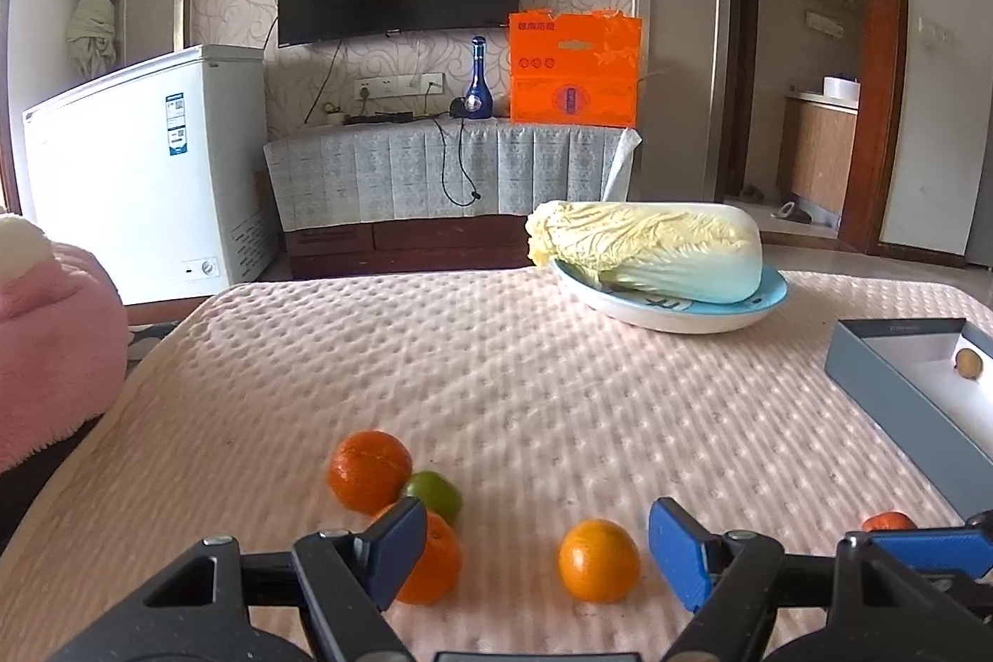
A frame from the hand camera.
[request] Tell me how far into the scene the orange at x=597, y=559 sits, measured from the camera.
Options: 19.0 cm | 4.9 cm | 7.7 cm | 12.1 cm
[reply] 19.0 cm
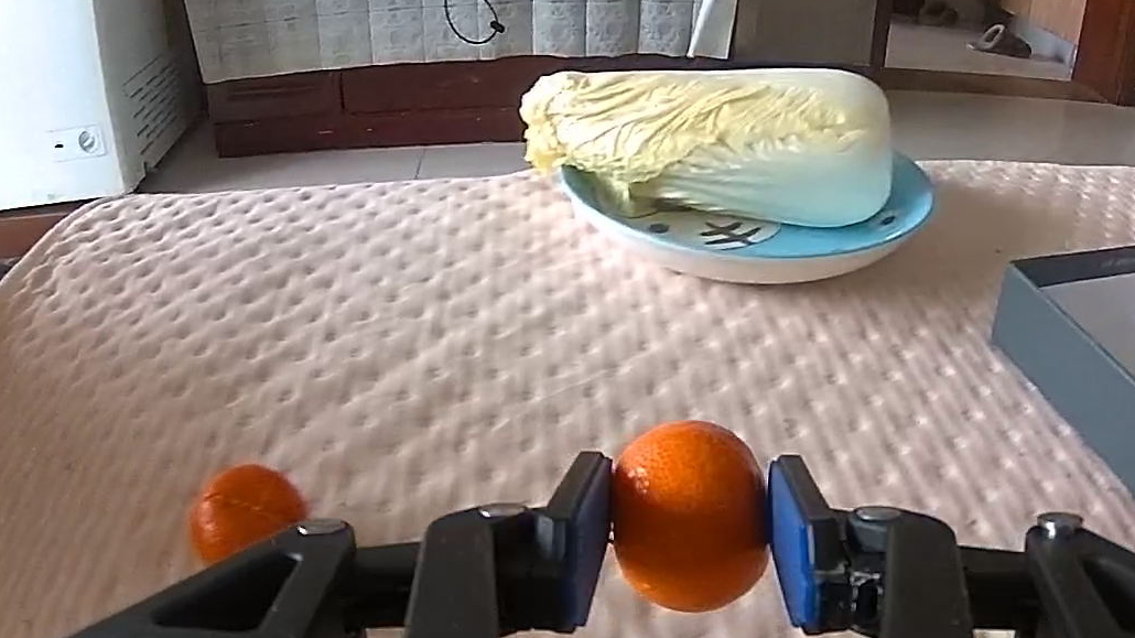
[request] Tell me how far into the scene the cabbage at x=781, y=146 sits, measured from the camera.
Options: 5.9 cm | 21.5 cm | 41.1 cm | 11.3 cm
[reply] 41.1 cm
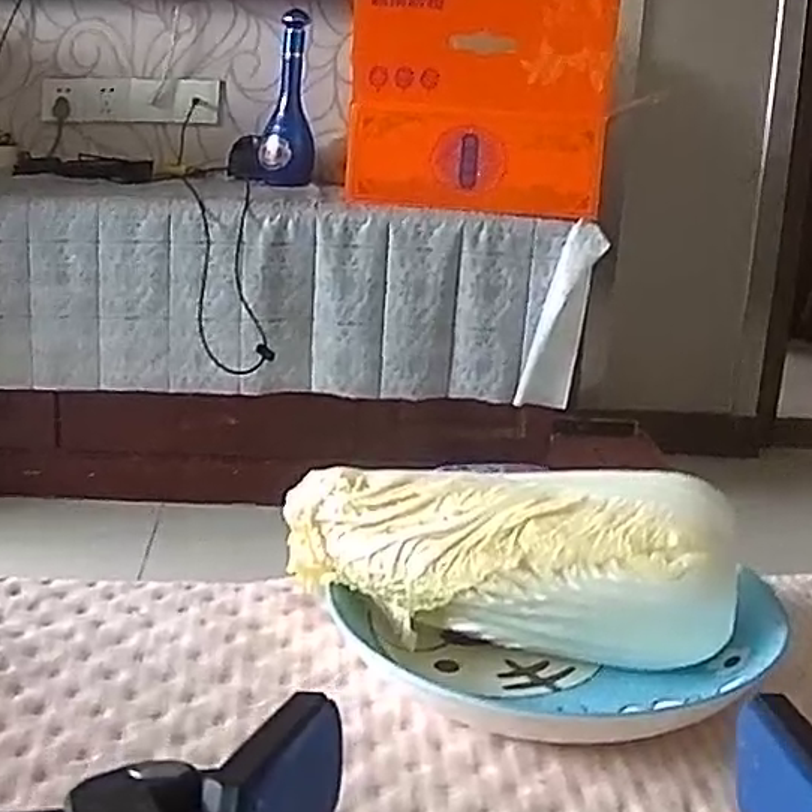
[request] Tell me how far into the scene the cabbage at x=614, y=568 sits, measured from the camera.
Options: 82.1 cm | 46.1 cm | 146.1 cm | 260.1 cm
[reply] 46.1 cm
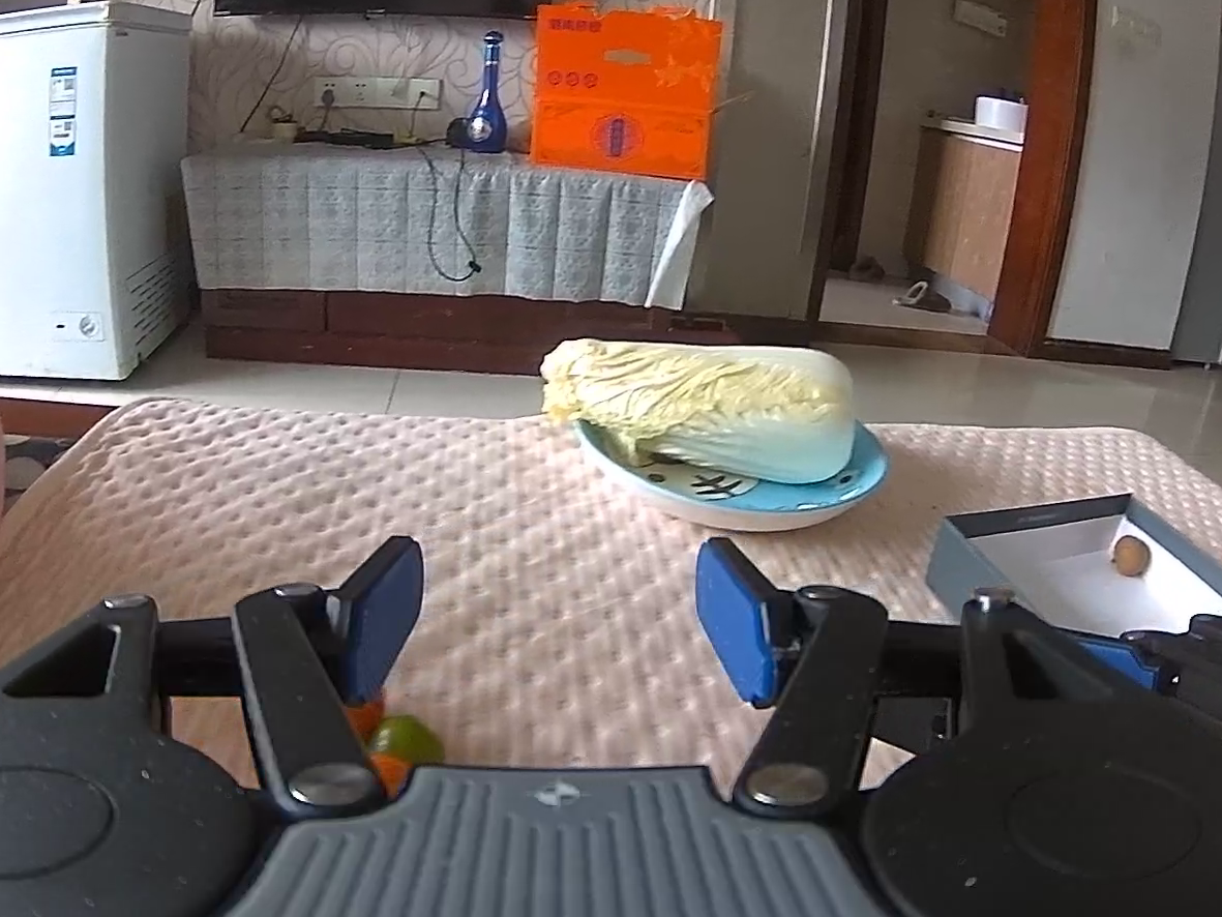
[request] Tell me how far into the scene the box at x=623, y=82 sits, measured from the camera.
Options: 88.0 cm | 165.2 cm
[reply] 165.2 cm
